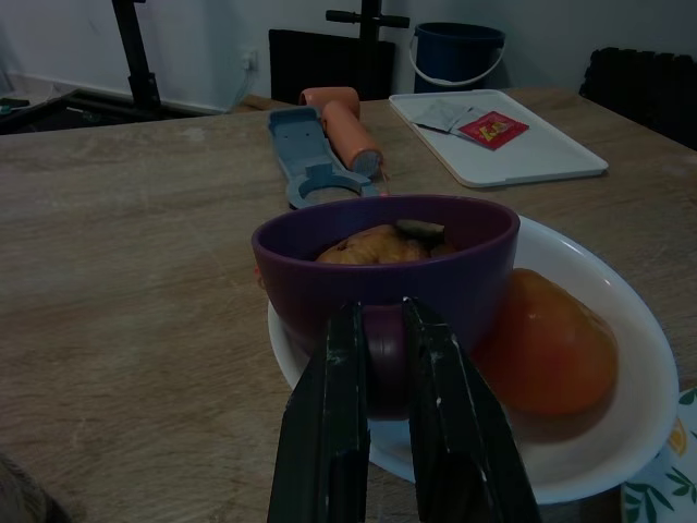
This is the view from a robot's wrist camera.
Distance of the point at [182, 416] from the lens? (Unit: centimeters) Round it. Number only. 20
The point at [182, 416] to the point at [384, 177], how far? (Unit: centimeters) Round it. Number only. 26
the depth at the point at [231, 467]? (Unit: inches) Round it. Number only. 7
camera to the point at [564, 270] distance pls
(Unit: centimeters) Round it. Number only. 22
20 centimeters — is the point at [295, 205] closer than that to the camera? no
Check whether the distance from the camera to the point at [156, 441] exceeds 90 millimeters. yes
